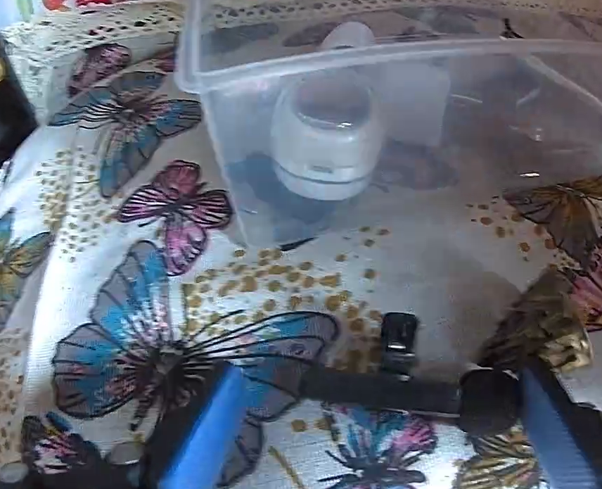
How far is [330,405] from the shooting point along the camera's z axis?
11.8cm

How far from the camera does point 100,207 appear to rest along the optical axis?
0.176m

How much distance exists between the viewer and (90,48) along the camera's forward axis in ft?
0.782

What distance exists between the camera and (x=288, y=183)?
13.5cm

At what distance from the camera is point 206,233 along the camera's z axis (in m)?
0.160

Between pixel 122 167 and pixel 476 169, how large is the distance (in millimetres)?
154

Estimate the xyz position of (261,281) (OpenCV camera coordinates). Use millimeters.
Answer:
(-13, 12, 145)

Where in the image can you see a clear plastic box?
(523,46)

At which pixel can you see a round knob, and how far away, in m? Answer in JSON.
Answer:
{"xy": [490, 402], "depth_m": 0.099}

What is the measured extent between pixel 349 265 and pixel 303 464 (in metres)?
0.067

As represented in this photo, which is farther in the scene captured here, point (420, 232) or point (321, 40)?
point (321, 40)

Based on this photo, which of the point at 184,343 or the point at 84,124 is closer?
the point at 184,343

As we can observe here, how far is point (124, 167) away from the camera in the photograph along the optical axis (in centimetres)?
18.8

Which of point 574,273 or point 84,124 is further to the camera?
point 84,124

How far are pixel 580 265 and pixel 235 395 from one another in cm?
13.0

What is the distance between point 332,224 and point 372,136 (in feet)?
0.139

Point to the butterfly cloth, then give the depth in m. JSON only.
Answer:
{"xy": [171, 292], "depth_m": 0.145}

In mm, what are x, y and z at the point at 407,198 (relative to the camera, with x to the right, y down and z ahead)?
(38, -17, 153)

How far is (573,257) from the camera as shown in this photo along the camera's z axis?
14.1 centimetres

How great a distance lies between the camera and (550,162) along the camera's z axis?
0.152 metres
